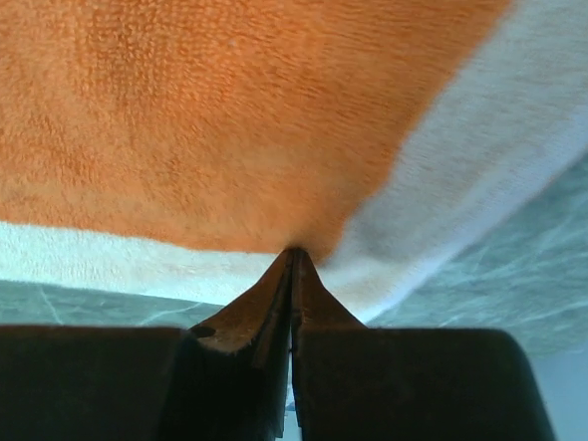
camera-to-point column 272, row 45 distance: 3 in
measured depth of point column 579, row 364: 11 in
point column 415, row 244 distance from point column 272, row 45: 4 in
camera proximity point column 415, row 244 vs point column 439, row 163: point column 439, row 163
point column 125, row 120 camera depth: 4 in
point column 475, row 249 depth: 6 in
